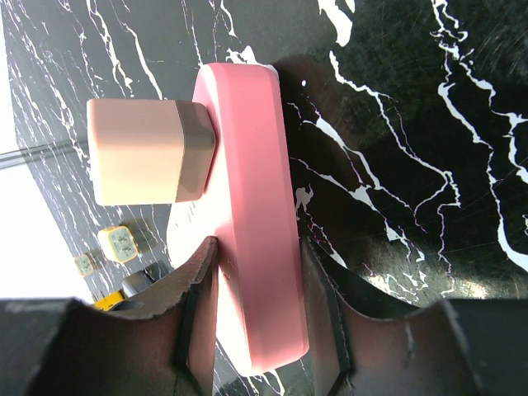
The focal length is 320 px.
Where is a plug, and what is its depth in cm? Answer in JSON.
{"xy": [144, 152], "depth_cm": 11.7}
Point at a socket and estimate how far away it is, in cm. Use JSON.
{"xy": [256, 165], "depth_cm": 12.6}
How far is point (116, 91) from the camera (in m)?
0.277
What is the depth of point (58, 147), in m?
0.505
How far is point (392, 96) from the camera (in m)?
0.115
